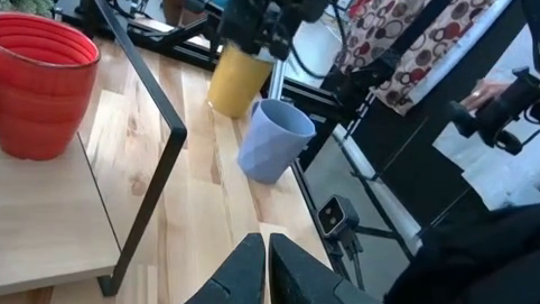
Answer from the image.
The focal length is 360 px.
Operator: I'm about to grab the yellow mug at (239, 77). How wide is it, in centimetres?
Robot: about 8.4 centimetres
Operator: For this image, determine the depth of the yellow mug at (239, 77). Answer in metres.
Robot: about 0.614 metres
